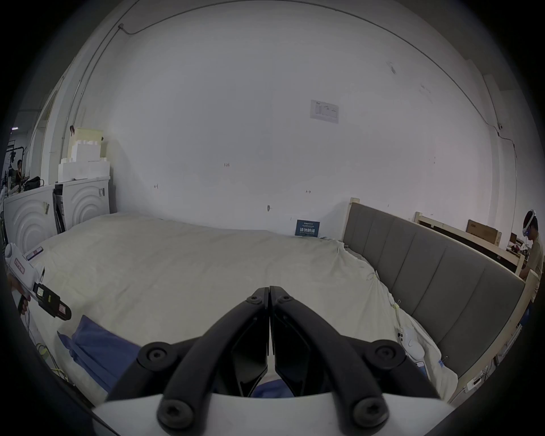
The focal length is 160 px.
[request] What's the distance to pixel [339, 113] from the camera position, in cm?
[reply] 100.4 cm.
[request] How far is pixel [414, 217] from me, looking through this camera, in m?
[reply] 1.187 m.
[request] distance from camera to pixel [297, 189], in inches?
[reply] 45.0 in.
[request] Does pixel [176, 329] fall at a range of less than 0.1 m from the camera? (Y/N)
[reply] N.
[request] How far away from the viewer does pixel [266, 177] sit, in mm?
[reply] 1125 mm.
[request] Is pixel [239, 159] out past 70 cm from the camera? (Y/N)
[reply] Y.
